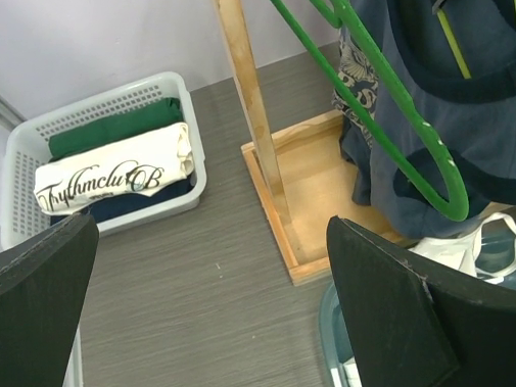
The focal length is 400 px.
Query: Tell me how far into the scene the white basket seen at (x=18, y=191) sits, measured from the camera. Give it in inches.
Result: The picture puts the white basket seen at (x=18, y=191) at a depth of 28 inches.
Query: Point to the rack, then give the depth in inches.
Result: (x=235, y=48), 12 inches
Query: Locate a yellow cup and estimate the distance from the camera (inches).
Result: There isn't a yellow cup in this view.
